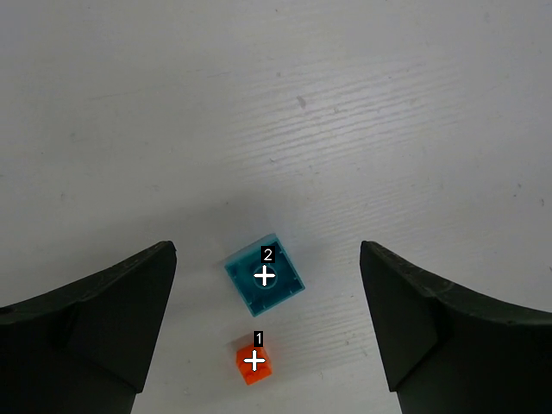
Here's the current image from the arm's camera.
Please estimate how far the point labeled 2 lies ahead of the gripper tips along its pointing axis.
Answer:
about 0.5 centimeters
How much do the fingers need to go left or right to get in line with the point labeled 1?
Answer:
left 0.8 centimeters
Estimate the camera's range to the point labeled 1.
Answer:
about 18.8 centimeters
